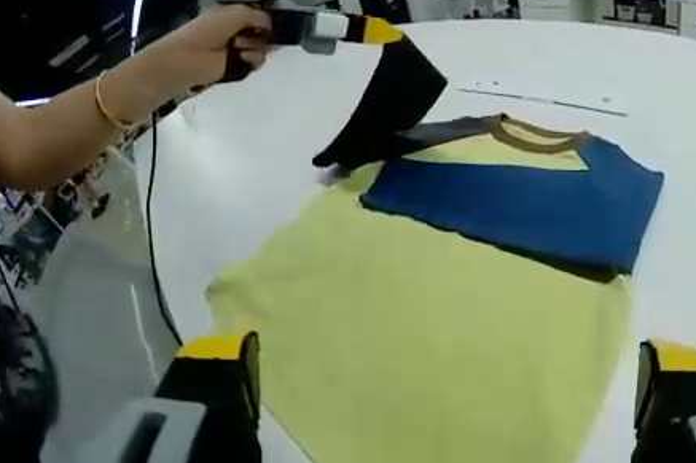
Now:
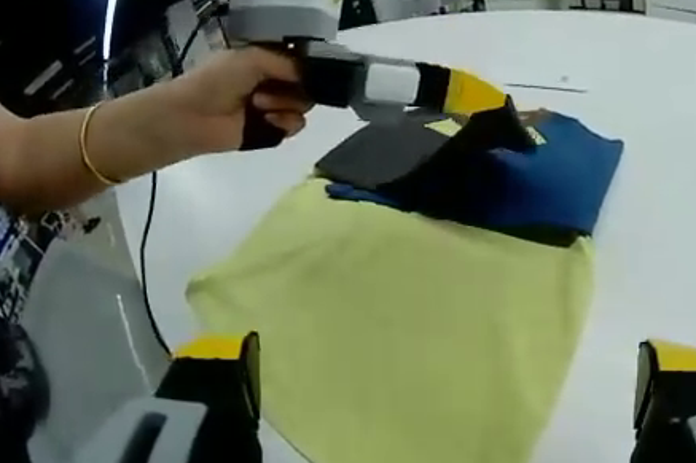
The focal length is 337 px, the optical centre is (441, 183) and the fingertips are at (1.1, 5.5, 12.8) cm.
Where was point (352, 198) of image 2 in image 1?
[387, 210]
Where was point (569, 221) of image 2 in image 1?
[609, 256]
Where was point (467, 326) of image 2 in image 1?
[499, 353]
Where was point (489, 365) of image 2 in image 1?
[521, 393]
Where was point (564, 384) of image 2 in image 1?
[597, 418]
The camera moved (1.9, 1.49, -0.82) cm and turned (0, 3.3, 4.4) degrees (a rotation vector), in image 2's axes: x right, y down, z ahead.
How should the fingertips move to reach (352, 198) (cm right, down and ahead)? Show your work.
Match in image 1: (387, 210)
Lens distortion: too large to triangulate
Depth by eye ≈ 35.7 cm
Right of the camera ≈ -9.6 cm
Down from the camera ≈ 1.6 cm
Offset = (right, down, depth) - fingertips = (-9.6, 1.6, 35.7) - (1.1, 5.5, 12.8) = (-10.7, -3.9, 22.9) cm
Between the fingers? no
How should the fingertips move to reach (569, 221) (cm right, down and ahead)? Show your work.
Match in image 1: (609, 256)
Lens distortion: too large to triangulate
Depth by eye ≈ 26.1 cm
Right of the camera ≈ 10.5 cm
Down from the camera ≈ 3.2 cm
Offset = (right, down, depth) - fingertips = (10.5, 3.2, 26.1) - (1.1, 5.5, 12.8) = (9.4, -2.3, 13.3) cm
Between the fingers? no
